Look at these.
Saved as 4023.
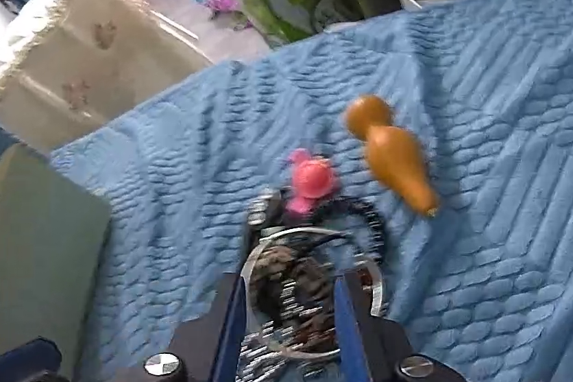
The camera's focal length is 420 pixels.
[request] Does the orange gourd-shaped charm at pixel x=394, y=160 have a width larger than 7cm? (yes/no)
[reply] no
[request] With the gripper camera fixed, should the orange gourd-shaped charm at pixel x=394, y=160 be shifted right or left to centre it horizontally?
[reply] left
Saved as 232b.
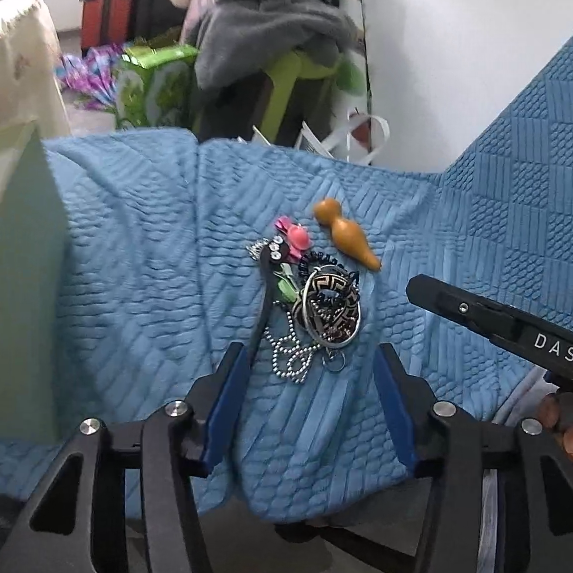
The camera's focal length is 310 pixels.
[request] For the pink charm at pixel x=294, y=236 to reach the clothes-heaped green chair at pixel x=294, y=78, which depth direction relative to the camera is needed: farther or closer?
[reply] farther
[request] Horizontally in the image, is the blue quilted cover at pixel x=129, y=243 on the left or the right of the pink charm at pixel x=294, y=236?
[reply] left
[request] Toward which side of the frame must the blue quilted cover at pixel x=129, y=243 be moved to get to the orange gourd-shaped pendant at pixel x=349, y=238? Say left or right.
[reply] right
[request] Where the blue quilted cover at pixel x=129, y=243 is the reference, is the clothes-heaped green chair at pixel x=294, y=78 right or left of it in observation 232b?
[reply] right
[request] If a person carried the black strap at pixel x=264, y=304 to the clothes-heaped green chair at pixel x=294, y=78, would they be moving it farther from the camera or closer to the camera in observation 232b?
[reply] farther
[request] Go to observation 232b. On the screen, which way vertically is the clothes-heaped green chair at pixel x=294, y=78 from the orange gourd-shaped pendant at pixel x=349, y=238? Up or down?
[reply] up
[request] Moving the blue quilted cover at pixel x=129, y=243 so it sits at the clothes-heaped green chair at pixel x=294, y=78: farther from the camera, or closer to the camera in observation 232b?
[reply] farther
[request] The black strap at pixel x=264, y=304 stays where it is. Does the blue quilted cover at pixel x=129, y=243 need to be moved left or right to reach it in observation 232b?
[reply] right
